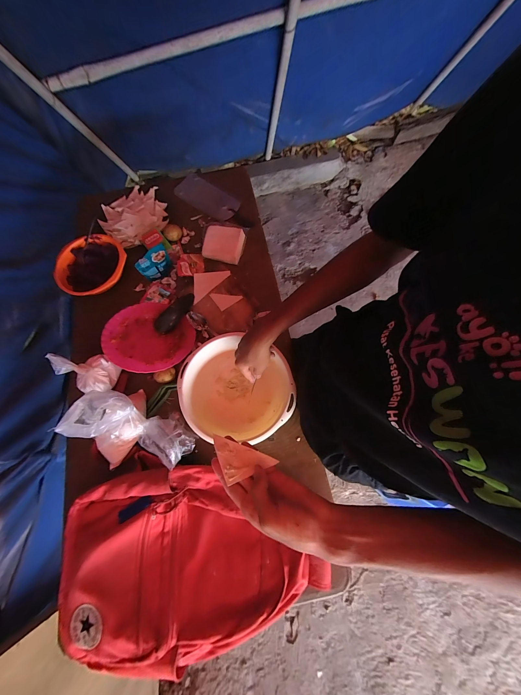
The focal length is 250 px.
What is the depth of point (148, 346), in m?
0.640
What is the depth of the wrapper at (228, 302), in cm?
71.5
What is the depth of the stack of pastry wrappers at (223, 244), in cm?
76.9
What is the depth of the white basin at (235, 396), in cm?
59.6
